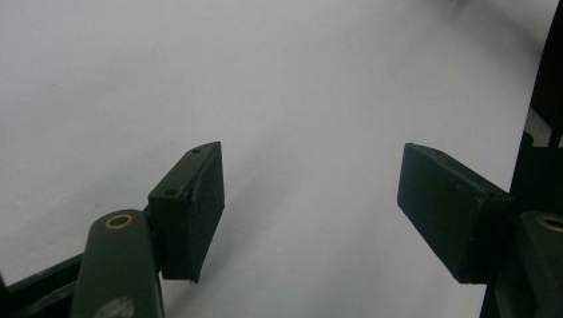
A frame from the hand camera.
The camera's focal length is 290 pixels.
Query: The surface at (147, 56) vs the surface at (433, 51): is the first one farther from the camera? Reply YES or NO.
Result: NO
Query: If I drew a straight line from the surface at (36, 143) to the surface at (147, 56), how long would it be? Use a full sentence.
Result: The surface at (36, 143) and the surface at (147, 56) are 2.8 inches apart.
Query: Depth of the surface at (15, 82) from the viewer? Use a full sentence.
Result: The depth of the surface at (15, 82) is 5.3 inches.
